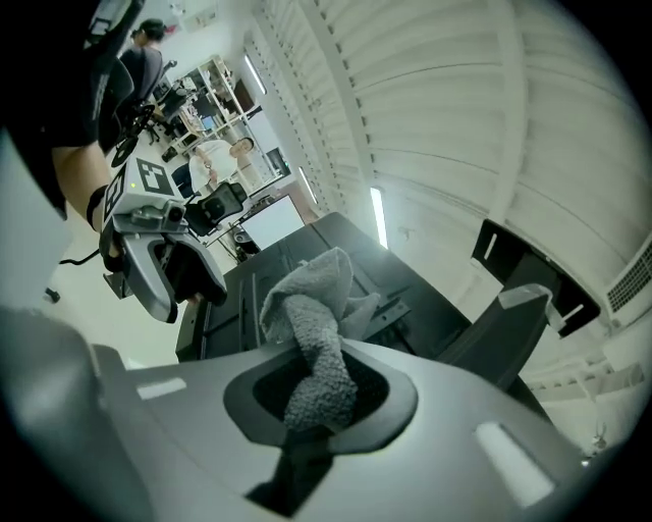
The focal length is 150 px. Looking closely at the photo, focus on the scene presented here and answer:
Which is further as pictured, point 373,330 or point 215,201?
point 215,201

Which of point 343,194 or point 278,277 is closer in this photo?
point 278,277

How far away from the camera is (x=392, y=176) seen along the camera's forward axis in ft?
5.73

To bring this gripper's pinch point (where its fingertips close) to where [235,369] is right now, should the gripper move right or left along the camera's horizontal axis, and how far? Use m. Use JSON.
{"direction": "left", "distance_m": 0.035}

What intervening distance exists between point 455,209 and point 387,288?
1.52 m

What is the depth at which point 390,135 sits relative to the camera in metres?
1.34

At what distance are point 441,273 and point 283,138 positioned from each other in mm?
4964

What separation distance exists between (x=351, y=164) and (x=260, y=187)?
117.64 inches

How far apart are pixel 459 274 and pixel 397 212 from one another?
117.6 centimetres

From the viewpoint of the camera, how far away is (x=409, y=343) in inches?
8.24

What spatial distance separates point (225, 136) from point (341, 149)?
3330 millimetres

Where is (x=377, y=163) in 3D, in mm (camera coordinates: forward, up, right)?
(1844, 1332, 702)

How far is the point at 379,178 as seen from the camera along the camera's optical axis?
2009mm

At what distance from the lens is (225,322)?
37.0cm

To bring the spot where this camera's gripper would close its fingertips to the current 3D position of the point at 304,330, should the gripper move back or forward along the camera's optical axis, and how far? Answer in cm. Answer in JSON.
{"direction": "back", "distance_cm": 2.1}

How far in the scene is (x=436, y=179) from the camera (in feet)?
3.95

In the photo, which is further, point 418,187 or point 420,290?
point 418,187

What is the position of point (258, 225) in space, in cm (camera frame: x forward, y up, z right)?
(228.5, 55.6, -107.2)

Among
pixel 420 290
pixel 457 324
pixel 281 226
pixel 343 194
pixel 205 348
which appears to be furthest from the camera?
pixel 343 194

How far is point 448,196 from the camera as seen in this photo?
46.41 inches

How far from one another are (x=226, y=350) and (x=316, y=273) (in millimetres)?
368

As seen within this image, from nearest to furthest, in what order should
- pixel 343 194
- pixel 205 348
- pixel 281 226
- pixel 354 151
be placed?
pixel 205 348 → pixel 354 151 → pixel 281 226 → pixel 343 194

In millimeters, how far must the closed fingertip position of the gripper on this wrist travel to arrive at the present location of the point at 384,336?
178

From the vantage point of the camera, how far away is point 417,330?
0.22 m

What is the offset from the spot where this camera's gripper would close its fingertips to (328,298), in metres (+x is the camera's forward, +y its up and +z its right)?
(0.000, 0.027, 0.009)

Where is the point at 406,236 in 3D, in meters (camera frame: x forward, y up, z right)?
(1.603, 0.281, 0.910)

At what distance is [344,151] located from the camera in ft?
7.69
